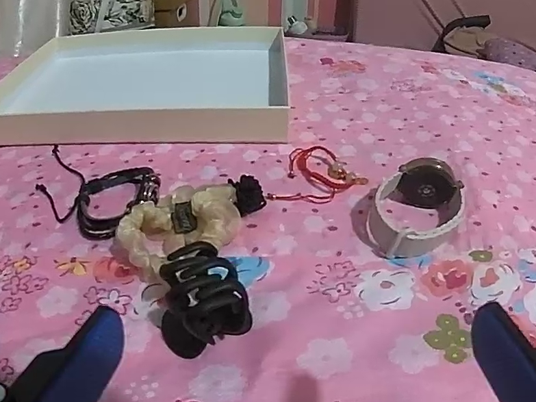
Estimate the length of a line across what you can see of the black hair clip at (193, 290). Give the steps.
Physical span ~ 4.7 cm
Edges: (174, 251), (217, 340)
Span in the image = sqrt((217 - 174)**2 + (340 - 251)**2) = 99 px
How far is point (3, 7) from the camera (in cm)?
67.1
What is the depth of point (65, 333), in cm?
19.5
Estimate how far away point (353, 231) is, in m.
0.278
